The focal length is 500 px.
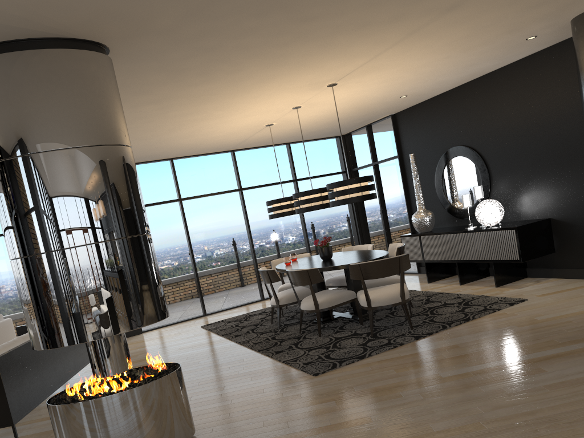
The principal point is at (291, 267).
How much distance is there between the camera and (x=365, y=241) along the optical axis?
9914 millimetres

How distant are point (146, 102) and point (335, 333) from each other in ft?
10.2

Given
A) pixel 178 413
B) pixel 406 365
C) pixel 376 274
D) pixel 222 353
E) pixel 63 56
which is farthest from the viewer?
pixel 222 353

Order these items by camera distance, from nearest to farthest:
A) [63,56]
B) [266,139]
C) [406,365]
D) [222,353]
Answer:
[63,56], [406,365], [222,353], [266,139]

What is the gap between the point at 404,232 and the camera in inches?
347

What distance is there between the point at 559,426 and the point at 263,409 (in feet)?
6.66

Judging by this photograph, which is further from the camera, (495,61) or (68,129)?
(495,61)

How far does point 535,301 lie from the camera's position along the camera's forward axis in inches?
214

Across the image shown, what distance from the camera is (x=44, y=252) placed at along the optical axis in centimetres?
307

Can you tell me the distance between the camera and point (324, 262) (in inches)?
244

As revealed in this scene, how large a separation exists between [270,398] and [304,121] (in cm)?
467

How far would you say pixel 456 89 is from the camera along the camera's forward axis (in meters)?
7.10

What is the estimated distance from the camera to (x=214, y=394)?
4.45 m

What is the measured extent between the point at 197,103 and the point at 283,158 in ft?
13.7

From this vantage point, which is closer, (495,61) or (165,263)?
(495,61)

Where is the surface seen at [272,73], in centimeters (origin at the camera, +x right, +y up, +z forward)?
(-18, 180, 466)

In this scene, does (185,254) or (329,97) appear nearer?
(329,97)

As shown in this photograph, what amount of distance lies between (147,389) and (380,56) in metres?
3.66

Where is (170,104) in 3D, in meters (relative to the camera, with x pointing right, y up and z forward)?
(-1.21, 1.63, 5.04)

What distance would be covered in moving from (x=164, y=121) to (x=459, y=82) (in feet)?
13.0

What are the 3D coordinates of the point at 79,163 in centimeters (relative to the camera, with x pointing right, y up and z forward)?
(-130, 63, 309)

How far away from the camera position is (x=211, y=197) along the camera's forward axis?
8758mm

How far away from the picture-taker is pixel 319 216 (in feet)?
31.6
